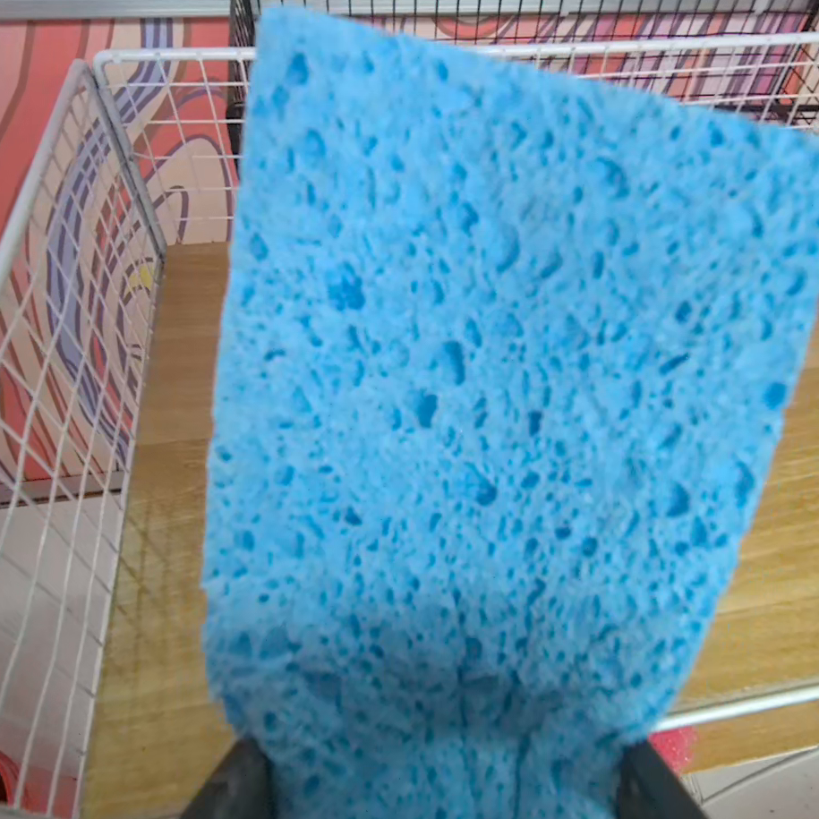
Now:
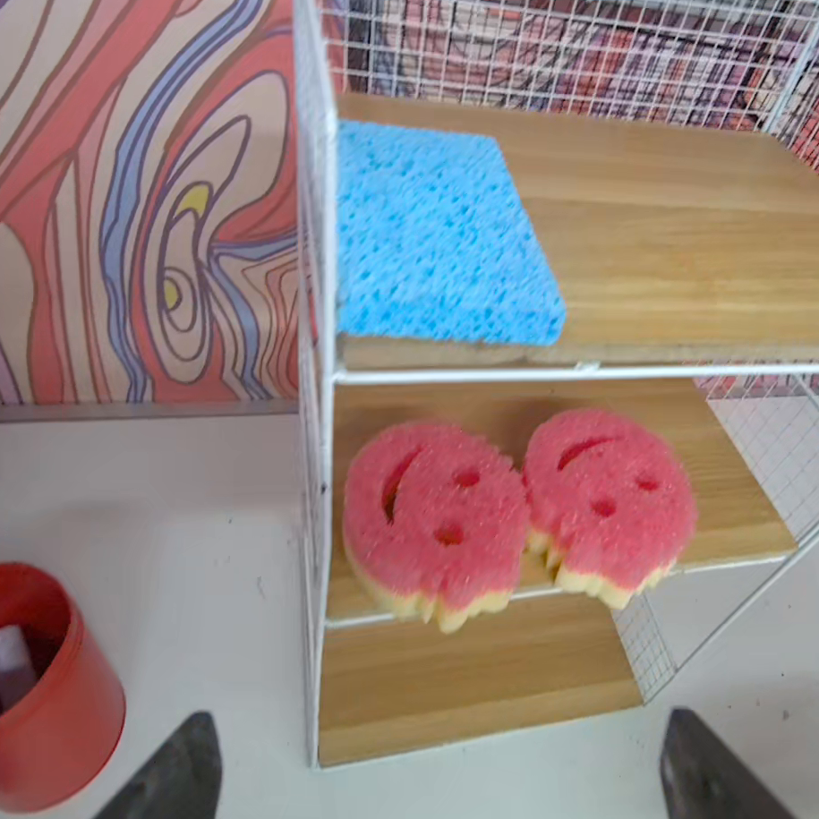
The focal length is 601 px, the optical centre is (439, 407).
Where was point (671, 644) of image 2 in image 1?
hidden
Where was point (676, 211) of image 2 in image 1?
hidden
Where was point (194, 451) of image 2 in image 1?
hidden
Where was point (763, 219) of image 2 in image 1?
hidden
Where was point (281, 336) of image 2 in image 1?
hidden
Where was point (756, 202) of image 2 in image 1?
hidden
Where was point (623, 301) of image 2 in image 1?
hidden
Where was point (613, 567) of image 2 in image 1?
out of view
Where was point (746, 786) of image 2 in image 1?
on the gripper
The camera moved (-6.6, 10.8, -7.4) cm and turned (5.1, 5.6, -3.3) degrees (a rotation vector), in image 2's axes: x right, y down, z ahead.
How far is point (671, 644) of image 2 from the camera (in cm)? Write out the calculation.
Match in image 1: hidden, so can't triangulate
Depth ≈ 59.9 cm
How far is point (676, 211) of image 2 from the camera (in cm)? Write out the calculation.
Match in image 1: hidden, so can't triangulate
Depth ≈ 29.1 cm
